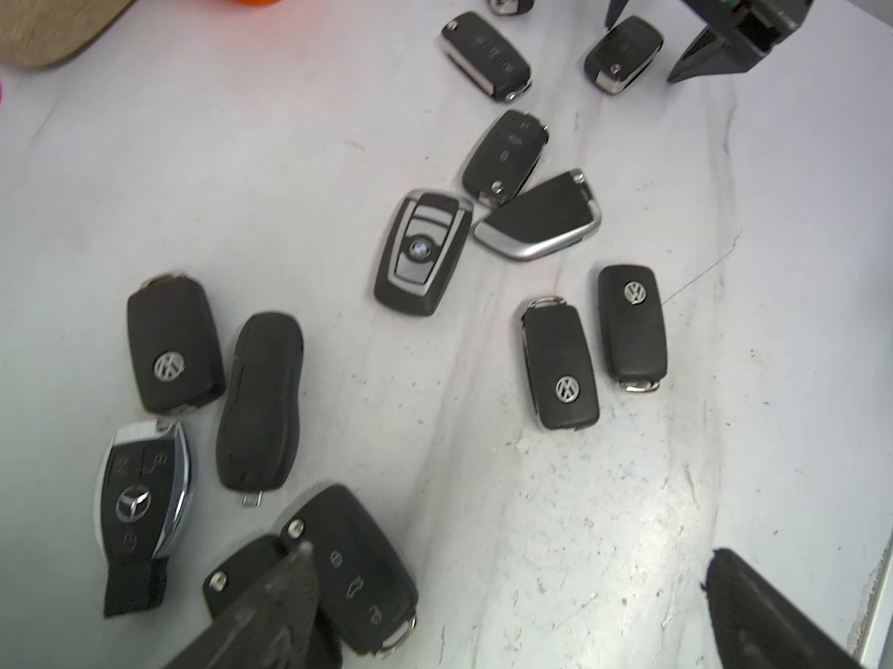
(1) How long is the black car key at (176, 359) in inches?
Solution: approximately 2.5in
